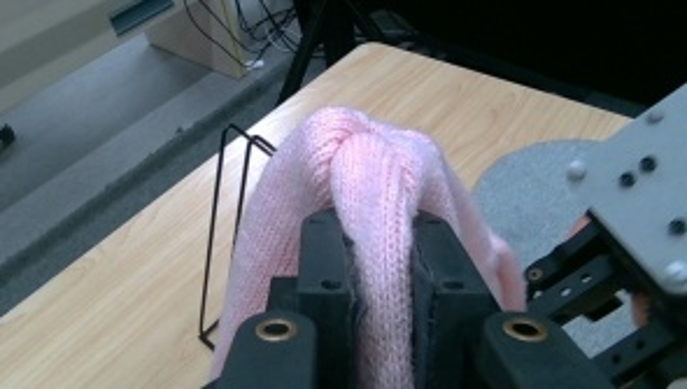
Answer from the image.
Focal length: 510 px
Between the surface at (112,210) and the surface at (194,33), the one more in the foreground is the surface at (112,210).
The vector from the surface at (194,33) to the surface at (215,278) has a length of 1547 mm.
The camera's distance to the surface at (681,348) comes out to 185 mm.
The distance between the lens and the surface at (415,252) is 91 mm.
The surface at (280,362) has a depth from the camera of 62 mm.
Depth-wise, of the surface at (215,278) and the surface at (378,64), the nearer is the surface at (215,278).
